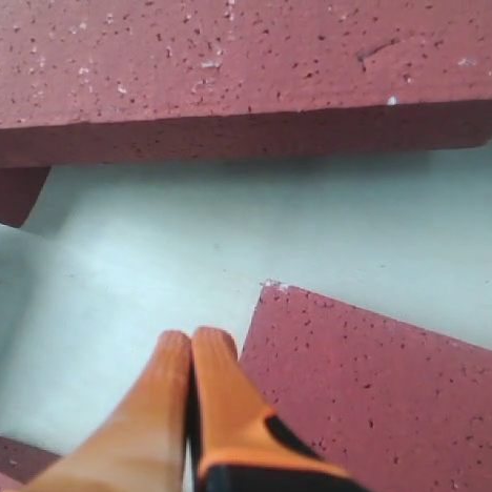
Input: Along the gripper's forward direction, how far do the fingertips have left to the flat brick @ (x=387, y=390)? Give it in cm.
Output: 6.7 centimetres
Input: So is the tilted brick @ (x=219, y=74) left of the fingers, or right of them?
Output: right
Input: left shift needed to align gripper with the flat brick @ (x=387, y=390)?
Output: nope
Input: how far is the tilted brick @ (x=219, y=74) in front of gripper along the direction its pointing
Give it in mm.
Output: 98 millimetres
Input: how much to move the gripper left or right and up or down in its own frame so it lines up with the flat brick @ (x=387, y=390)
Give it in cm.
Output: 7.6 centimetres right; 5.8 centimetres down
